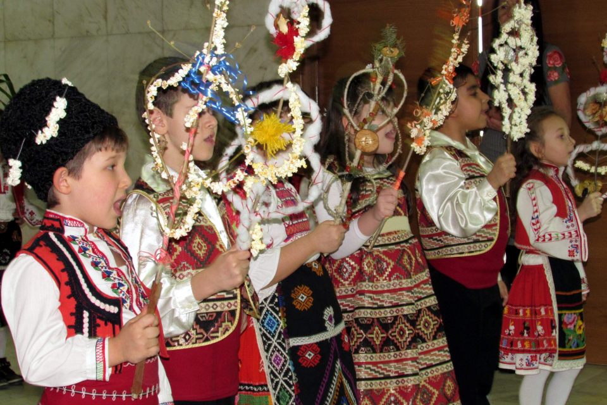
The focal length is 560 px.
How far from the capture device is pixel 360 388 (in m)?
1.97

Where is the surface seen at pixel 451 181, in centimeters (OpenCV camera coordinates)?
(62, -9, 232)

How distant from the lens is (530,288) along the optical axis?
8.49 ft

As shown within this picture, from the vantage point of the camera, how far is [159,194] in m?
1.55

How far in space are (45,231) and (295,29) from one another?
30.6 inches

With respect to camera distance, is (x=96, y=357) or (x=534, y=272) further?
(x=534, y=272)

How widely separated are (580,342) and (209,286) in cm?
193

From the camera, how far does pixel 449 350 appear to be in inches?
87.7

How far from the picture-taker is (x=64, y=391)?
1199mm

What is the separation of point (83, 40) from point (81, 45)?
0.15 feet

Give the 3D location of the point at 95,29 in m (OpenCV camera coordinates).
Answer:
(-1.52, -1.26, 4.09)

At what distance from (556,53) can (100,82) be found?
9.99 ft

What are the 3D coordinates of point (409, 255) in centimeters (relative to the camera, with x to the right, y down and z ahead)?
(40, 20, 210)

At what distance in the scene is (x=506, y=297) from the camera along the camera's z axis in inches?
102

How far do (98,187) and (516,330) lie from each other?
6.72 ft

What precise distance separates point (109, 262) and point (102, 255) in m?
0.02

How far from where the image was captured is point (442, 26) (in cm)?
348

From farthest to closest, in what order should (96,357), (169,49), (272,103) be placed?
(169,49), (272,103), (96,357)

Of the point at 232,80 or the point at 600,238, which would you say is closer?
the point at 232,80

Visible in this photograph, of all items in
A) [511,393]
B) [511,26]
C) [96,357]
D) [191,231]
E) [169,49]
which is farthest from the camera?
[169,49]

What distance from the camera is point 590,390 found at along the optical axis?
120 inches

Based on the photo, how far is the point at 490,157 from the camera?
322 centimetres

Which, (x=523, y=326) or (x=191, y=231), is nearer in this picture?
(x=191, y=231)
